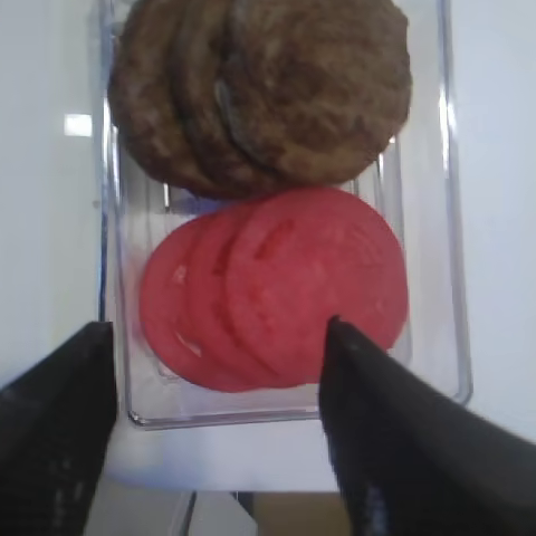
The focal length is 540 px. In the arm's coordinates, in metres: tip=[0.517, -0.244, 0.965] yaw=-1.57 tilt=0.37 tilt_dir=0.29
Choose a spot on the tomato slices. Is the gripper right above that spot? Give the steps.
Tomato slices: pixel (277, 286)
Going straight down, the gripper lands at: (245, 324)
Error right in the image ≈ 0.013 m
Error up in the image ≈ 0.017 m
Image right, in the arm's axes = (cos(yaw), sin(yaw)) = (cos(-1.57), sin(-1.57)) = (0.001, -1.000)
Image up, in the arm's axes = (-sin(yaw), cos(yaw)) = (1.000, 0.001)
Move = error right × image right + error up × image up = 0.013 × (0.001, -1.000) + 0.017 × (1.000, 0.001) = (0.017, -0.013) m
Target = tip + move = (0.517, -0.244) + (0.017, -0.013) = (0.534, -0.257) m
Distance to move = √(0.017² + (-0.013)²) = 0.021 m
Lined up (within 0.02 m)? 0.021 ≥ 0.02, so no
